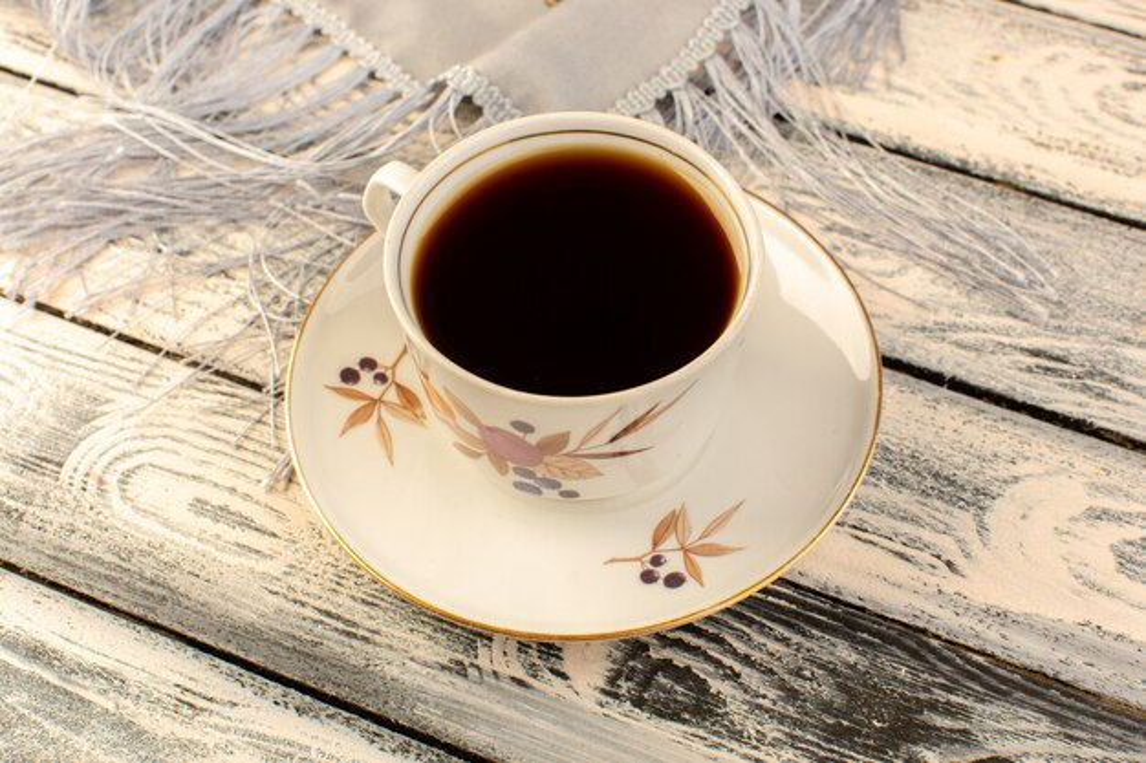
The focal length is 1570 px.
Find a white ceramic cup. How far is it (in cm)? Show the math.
Position in the image: (568, 423)
Edge pixels: (484, 130), (637, 493)
Size in the image = √((637 − 484)² + (493 − 130)²) = 394 px
True size ≈ 9.3 cm
Depth = focal length × true size ÷ size in the image = 1570 × 9.3 ÷ 394 = 37.1 cm
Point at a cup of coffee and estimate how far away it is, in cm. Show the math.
Position in the image: (572, 299)
Edge pixels: (476, 134), (674, 474)
Size in the image = √((674 − 476)² + (474 − 134)²) = 393 px
True size ≈ 9.6 cm
Depth = focal length × true size ÷ size in the image = 1570 × 9.6 ÷ 393 = 38.4 cm
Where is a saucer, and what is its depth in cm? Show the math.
Position in the image: (605, 540)
Edge pixels: (302, 485), (874, 447)
Size in the image = √((874 − 302)² + (485 − 447)²) = 573 px
True size ≈ 14.2 cm
Depth = focal length × true size ÷ size in the image = 1570 × 14.2 ÷ 573 = 38.9 cm
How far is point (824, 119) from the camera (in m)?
0.474
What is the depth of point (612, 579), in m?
0.377
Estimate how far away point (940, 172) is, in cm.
46.2
